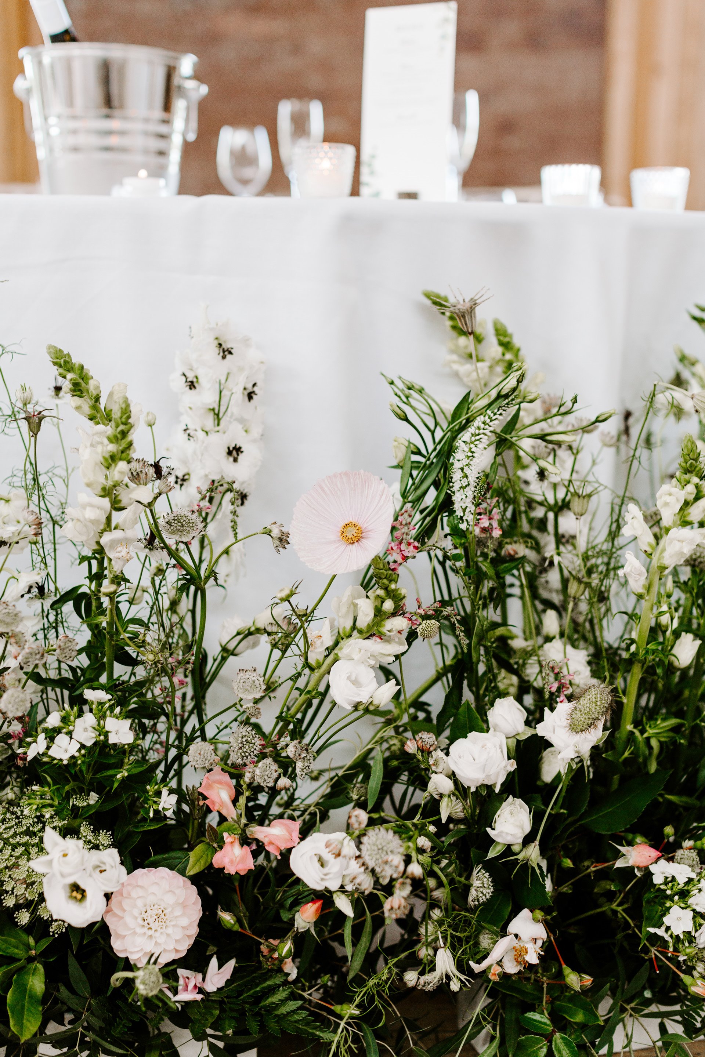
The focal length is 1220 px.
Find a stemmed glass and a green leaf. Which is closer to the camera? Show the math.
Stemmed glass: pixel (462, 140), depth ≈ 185.6 cm
Green leaf: pixel (625, 803), depth ≈ 117.1 cm
Depths: 117.1 < 185.6
Closer: green leaf
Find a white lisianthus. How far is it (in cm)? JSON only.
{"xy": [481, 759], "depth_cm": 110.2}
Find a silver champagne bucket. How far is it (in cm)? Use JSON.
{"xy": [108, 114], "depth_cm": 134.5}
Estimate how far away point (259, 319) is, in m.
1.344
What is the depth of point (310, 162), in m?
1.422
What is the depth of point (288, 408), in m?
1.355
